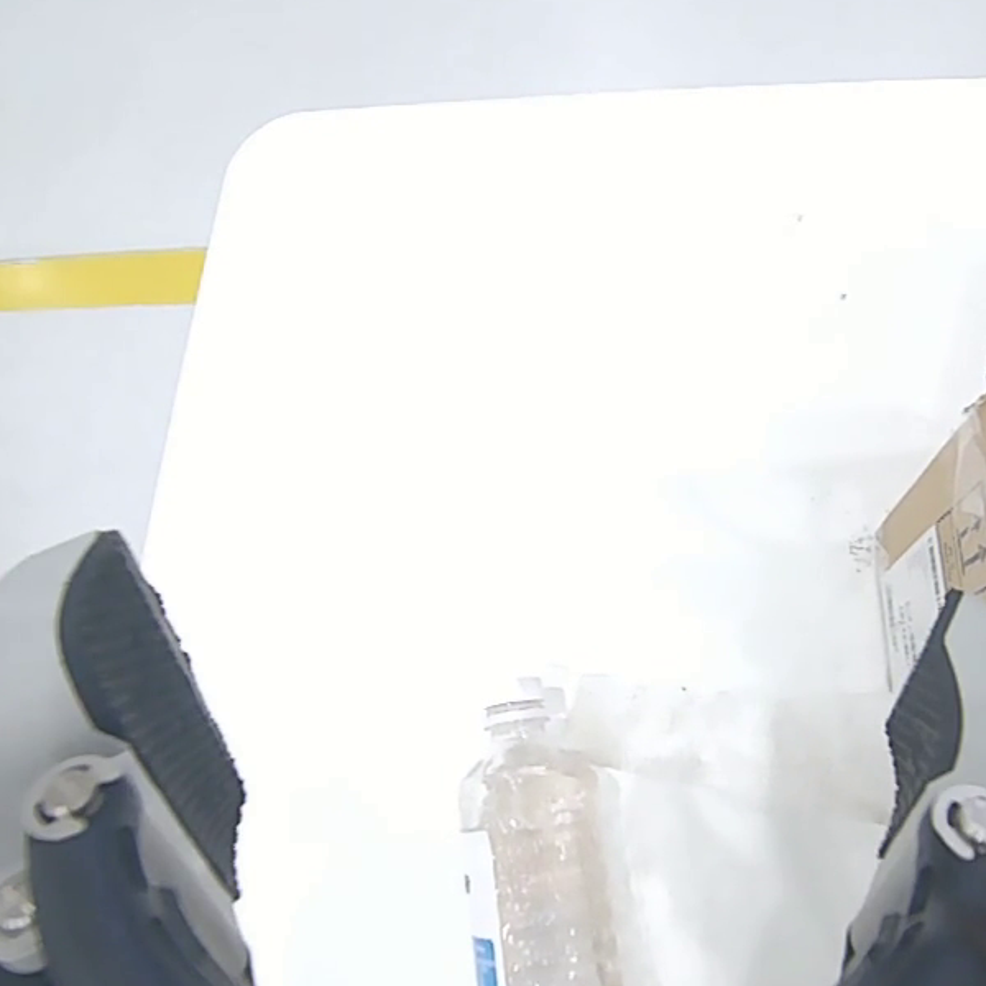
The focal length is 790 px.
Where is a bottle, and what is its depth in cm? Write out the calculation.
Position in the image: (539, 797)
Edge pixels: (493, 883), (614, 868)
Size in the image = √((614 - 493)² + (883 - 868)²) = 122 px
Physical size ≈ 5.9 cm
Depth = focal length × physical size / size in the image = 790 × 5.9 / 122 = 38.2 cm
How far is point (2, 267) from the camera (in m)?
1.317
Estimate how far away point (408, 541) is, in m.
0.433
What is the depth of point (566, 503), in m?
0.422
